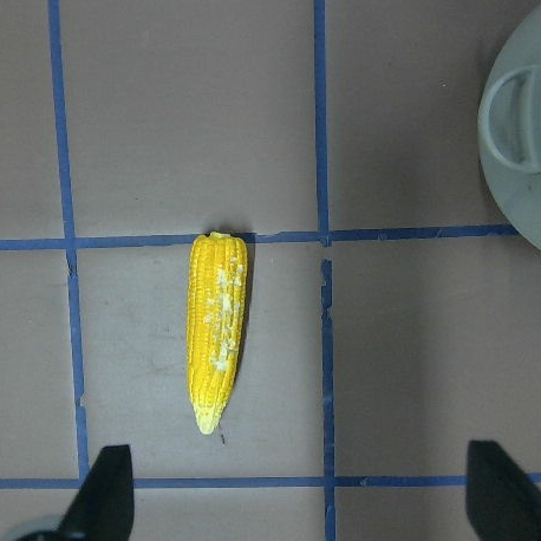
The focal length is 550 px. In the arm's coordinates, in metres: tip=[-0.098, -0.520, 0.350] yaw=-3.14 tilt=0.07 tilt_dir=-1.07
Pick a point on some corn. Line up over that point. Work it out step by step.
Corn: at (216, 330)
Going straight down, the gripper lands at: (281, 300)
Offset right in the picture ≈ -0.056 m
Offset up in the picture ≈ -0.018 m
Picture right, in the arm's axes = (cos(yaw), sin(yaw)) = (cos(-3.14), sin(-3.14)) = (-1.000, -0.002)
Picture up, in the arm's axes = (-sin(yaw), cos(yaw)) = (0.002, -1.000)
Move = offset right × picture right + offset up × picture up = -0.056 × (-1.000, -0.002) + (-0.018) × (0.002, -1.000) = (0.056, 0.018) m
Goal = tip + move = (-0.098, -0.520) + (0.056, 0.018) = (-0.042, -0.502) m
Length of the move = √(0.056² + 0.018²) = 0.059 m
Already lined up (within 0.02 m)? 0.059 ≥ 0.02, so no
